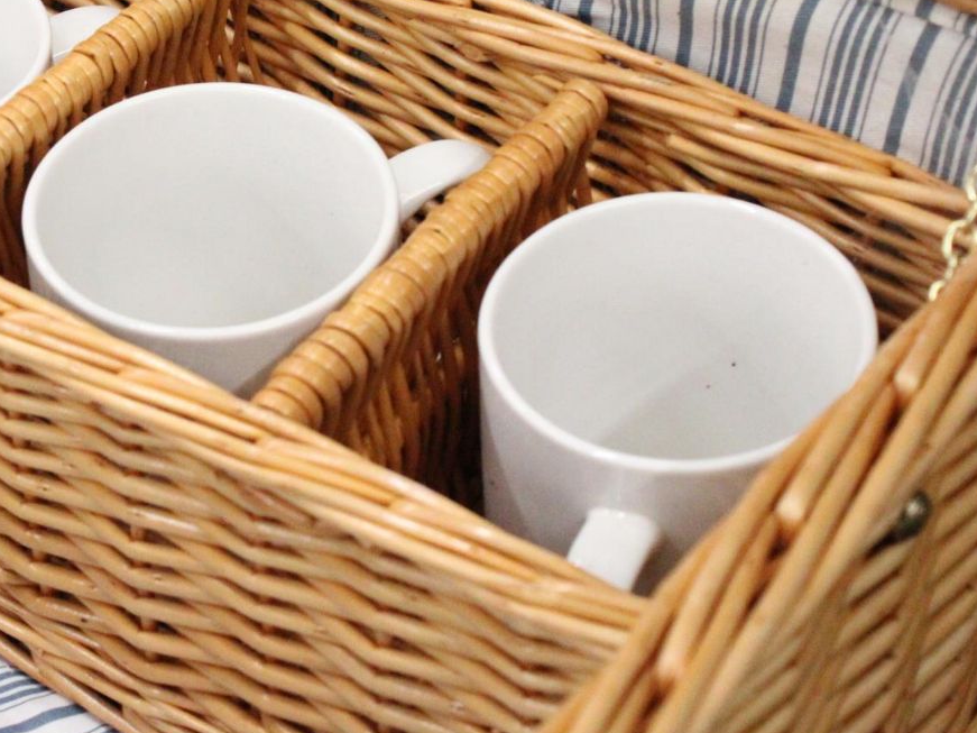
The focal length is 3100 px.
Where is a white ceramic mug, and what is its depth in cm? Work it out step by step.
Pixel: (221, 219)
Opposite edges: (27, 246), (484, 164)
Span in pixels = √((484 − 27)² + (246 − 164)²) = 464 px
True span ≈ 11.1 cm
Depth = focal length × true span / span in pixels = 3100 × 11.1 / 464 = 74.2 cm
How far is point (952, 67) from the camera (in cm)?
69.3
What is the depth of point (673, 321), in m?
0.71
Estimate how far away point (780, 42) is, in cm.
71.4
